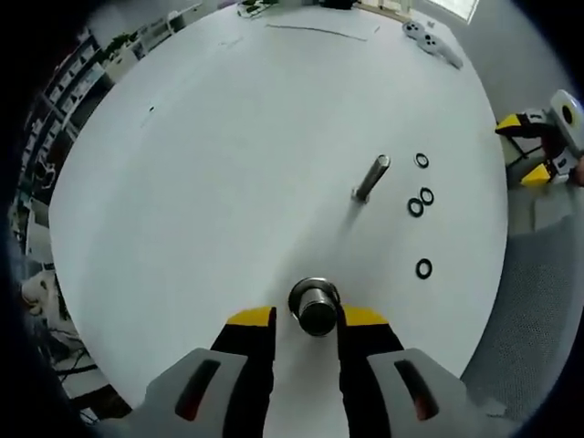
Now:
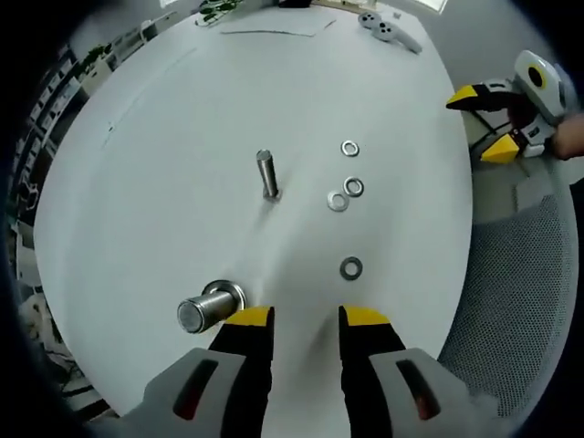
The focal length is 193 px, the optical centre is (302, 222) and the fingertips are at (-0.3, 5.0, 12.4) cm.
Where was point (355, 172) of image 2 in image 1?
[426, 182]
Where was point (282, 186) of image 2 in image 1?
[368, 190]
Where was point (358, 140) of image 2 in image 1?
[425, 153]
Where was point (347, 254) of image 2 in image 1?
[421, 255]
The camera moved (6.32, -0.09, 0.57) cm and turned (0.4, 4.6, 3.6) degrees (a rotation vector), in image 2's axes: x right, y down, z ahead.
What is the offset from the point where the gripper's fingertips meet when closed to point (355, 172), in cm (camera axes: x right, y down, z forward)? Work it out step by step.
In image 1: (426, 182)
Lens distortion: too large to triangulate
Estimated depth ≈ 17.5 cm
Right of the camera ≈ 5.1 cm
Down from the camera ≈ -4.8 cm
From the fingertips = (right, down, depth) - fingertips = (5.1, -4.8, 17.5) - (-0.3, 5.0, 12.4) = (5.4, -9.8, 5.1) cm
Would the fingertips close on that exact spot? no
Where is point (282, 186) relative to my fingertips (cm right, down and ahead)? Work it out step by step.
In image 1: (368, 190)
Lens distortion: small
Corrected for the turn = (368, 190) rotated by (-0.4, -4.6, -3.6) degrees = (349, 189)
Shift in x = 349 - 282 = 67 px
Pixels from centre = 349 - 302 = 47 px
Depth = (focal length · move right - pixels from centre · move ahead) / shift = (193 · 6.32 - 47 · 0.57) / 67 = (1219.76 - 26.79) / 67 = 1192.97 / 67 = 17.8 cm
Right of the camera = (x - centre x) · depth / focal length = (282 - 302) · 17.8 / 193 = -1.8 cm
Down from the camera = (y - centre y) · depth / focal length = (186 - 222) · 17.8 / 193 = -3.3 cm
From the fingertips = (right, down, depth) - fingertips = (-1.8, -3.3, 17.8) - (-0.3, 5.0, 12.4) = (-1.5, -8.3, 5.4) cm
Would the fingertips close on that exact spot? no
